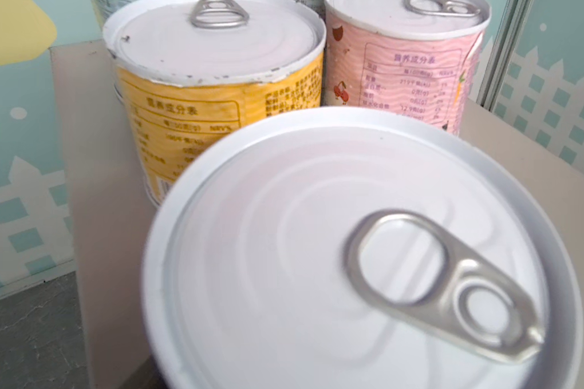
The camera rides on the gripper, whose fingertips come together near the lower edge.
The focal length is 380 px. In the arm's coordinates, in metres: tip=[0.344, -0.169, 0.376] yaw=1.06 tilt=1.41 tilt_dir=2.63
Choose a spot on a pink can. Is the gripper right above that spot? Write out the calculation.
Pink can: at (406, 24)
Where the gripper would land: (336, 364)
Gap right in the image ≈ 0.027 m
Gap up in the image ≈ 0.109 m
Image right, in the arm's axes = (cos(yaw), sin(yaw)) = (cos(1.06), sin(1.06)) = (0.489, 0.872)
Image up, in the arm's axes = (-sin(yaw), cos(yaw)) = (-0.872, 0.489)
Move = gap right × image right + gap up × image up = 0.027 × (0.489, 0.872) + 0.109 × (-0.872, 0.489) = (-0.082, 0.077) m
New position = tip + move = (0.344, -0.169) + (-0.082, 0.077) = (0.262, -0.092) m
Distance to move = √((-0.082)² + 0.077²) = 0.112 m
Lined up (within 0.02 m)? 0.112 ≥ 0.02, so no
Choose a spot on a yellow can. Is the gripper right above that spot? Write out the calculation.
Yellow can: at (219, 53)
Where the gripper would land: (336, 364)
Gap right in the image ≈ -0.041 m
Gap up in the image ≈ 0.072 m
Image right, in the arm's axes = (cos(yaw), sin(yaw)) = (cos(1.06), sin(1.06)) = (0.489, 0.872)
Image up, in the arm's axes = (-sin(yaw), cos(yaw)) = (-0.872, 0.489)
Move = gap right × image right + gap up × image up = -0.041 × (0.489, 0.872) + 0.072 × (-0.872, 0.489) = (-0.083, -0.001) m
New position = tip + move = (0.344, -0.169) + (-0.083, -0.001) = (0.261, -0.170) m
Distance to move = √((-0.083)² + (-0.001)²) = 0.083 m
Lined up (within 0.02 m)? 0.083 ≥ 0.02, so no
